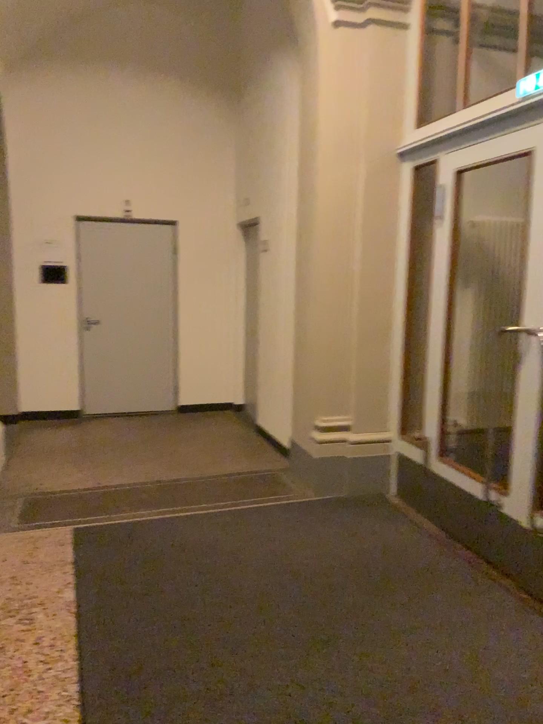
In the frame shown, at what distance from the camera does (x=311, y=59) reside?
4.16 m

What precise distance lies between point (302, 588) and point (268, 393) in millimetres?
2288

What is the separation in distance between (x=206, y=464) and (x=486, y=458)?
208 centimetres

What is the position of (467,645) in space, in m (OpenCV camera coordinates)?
(0.79, 1.17, 2.43)

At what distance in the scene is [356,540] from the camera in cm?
336

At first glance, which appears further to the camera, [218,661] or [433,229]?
[433,229]

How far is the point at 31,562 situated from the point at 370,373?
237cm

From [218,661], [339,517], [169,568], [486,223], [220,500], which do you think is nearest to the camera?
[218,661]

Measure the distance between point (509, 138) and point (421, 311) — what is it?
1.39 metres

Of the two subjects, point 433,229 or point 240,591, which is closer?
point 240,591

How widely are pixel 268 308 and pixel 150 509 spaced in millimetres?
1945

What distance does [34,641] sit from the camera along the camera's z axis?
2.39 meters

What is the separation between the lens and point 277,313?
4.68 metres

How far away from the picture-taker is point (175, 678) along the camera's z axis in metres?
2.16

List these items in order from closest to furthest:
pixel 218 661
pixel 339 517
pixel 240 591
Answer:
pixel 218 661
pixel 240 591
pixel 339 517

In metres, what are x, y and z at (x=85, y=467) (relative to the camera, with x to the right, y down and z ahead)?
(-1.42, 0.86, 4.61)

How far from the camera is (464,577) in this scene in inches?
117

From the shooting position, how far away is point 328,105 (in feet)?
12.5

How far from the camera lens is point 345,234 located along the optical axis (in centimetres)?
388

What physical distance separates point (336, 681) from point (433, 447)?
1933 millimetres

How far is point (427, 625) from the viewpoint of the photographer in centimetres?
256

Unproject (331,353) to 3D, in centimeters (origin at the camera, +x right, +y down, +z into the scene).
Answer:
(41, 0, 404)

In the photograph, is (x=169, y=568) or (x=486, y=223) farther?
(x=486, y=223)
